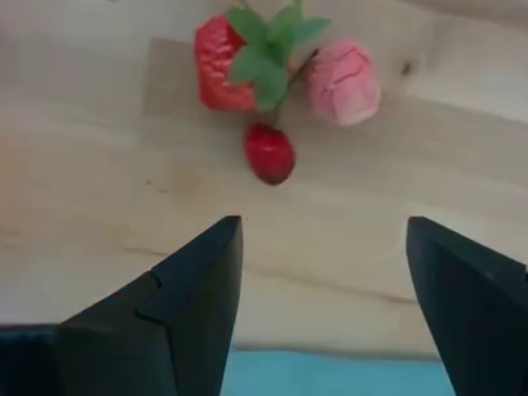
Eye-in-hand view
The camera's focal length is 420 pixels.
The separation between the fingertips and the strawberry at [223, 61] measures 64 mm.
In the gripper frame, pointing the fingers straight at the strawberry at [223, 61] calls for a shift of 33 mm to the left and 40 mm up.
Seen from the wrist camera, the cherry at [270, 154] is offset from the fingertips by 20 mm to the left.
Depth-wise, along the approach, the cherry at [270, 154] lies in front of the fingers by 46 mm.
